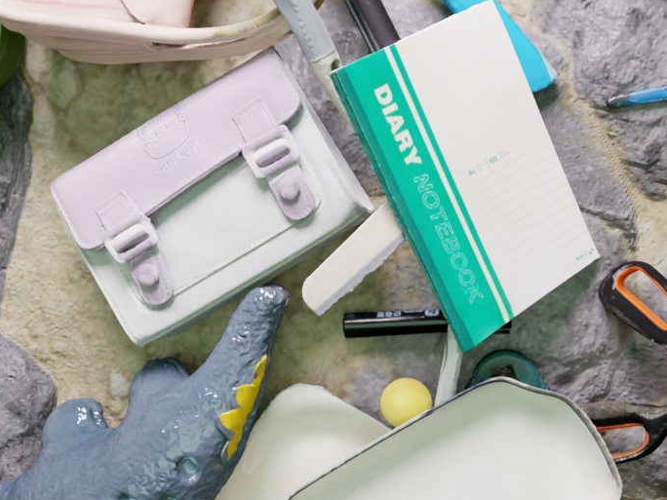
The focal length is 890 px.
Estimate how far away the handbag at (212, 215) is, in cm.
65.8
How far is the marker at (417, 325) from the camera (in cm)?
70.0
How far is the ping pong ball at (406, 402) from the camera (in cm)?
69.8
